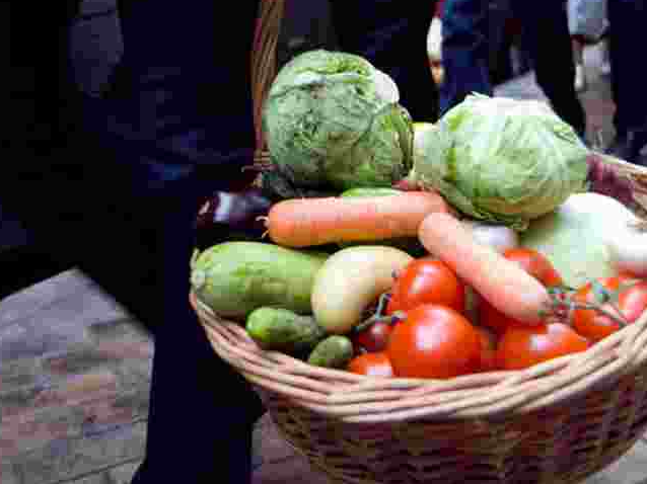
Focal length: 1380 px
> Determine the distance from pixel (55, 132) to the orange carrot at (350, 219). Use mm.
Around 365 mm.
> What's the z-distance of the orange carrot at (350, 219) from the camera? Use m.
Around 1.43 m.
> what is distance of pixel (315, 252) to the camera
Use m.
Around 1.47 m.
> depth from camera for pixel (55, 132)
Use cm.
Around 155 cm.
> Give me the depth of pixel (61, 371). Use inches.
Around 79 in.
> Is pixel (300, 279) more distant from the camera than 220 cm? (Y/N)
N.
